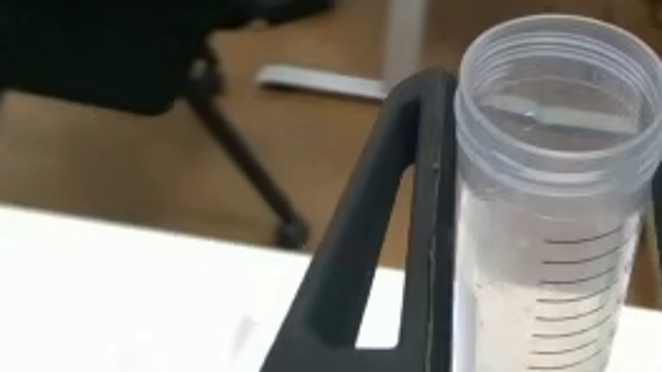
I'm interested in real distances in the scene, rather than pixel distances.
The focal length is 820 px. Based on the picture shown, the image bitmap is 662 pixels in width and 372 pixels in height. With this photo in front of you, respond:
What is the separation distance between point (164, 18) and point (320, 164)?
25.09 inches

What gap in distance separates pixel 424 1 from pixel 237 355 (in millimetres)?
1264

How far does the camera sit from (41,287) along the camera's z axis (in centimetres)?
40.5

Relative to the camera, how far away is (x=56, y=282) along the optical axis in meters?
0.407

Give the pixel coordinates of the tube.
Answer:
(547, 282)

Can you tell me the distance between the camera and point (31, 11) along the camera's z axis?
3.117 ft

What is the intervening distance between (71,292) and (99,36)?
2.096 feet

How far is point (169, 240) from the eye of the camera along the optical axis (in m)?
0.431

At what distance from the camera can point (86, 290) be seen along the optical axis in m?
0.404

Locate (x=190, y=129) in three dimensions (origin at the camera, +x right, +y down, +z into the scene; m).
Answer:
(-0.262, -0.112, 1.662)

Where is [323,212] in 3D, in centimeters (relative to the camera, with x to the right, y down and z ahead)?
(-0.6, 4.6, 148.6)

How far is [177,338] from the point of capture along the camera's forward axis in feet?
1.261

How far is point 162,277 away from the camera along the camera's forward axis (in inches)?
16.19

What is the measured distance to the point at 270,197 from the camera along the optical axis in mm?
1348
